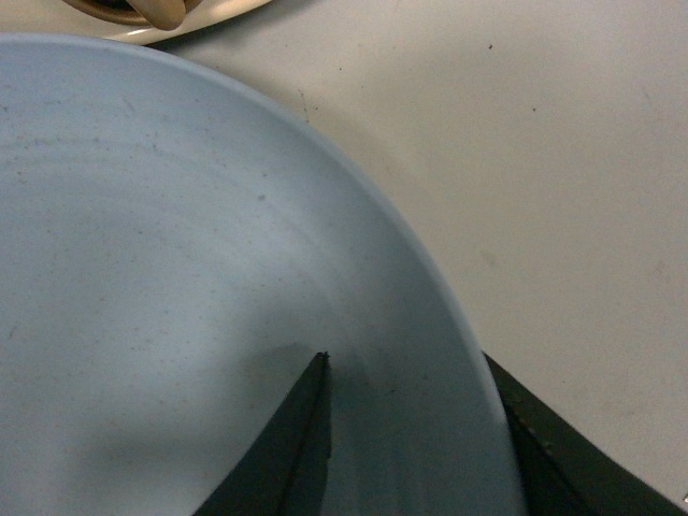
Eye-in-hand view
Prompt: Depth estimate for pixel column 223, row 197, please. No need to be exact.
Response: 107 mm.

Prompt: How far is pixel column 270, row 80 from pixel column 99, row 103? No need to be exact.
Response: 48 mm.

Prompt: Would you say pixel column 149, row 177 lies more than 300 mm from where the camera is? Answer yes or no.
Response: No.

Prompt: I'd like the distance from the camera to pixel column 99, row 103. No need to be exact.
Response: 103 mm.

Prompt: Is pixel column 28, row 295 less than 200 mm from the camera? Answer yes or no.
Response: Yes.

Prompt: Distance from camera to pixel column 270, row 80: does it exceed 50 mm? Answer yes or no.
Response: Yes.

Prompt: What's the camera depth reading for pixel column 636, row 310? No need to be exact.
Response: 114 mm.

Prompt: What's the 3D distance pixel column 28, row 295 to pixel column 223, row 197? No need to be exact.
Response: 56 mm.

